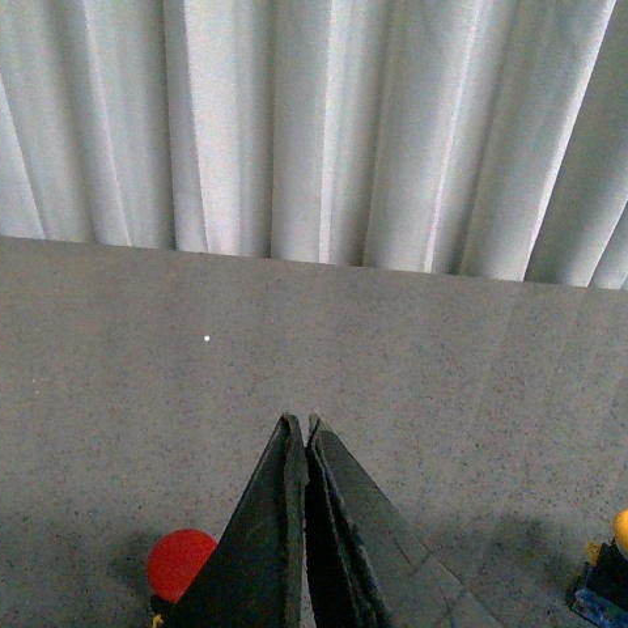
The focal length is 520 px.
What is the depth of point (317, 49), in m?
0.56
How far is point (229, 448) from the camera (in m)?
0.42
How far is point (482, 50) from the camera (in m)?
0.56
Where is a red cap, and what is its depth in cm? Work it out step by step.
Pixel: (181, 552)
Endpoints: (154, 591), (196, 530)
Size in the image = sqrt((196 - 154)**2 + (591 - 530)**2) = 74 px
Actual size ~ 3.5 cm
Distance from the camera = focal length * actual size / size in the image = 520 * 3.5 / 74 = 24.6 cm
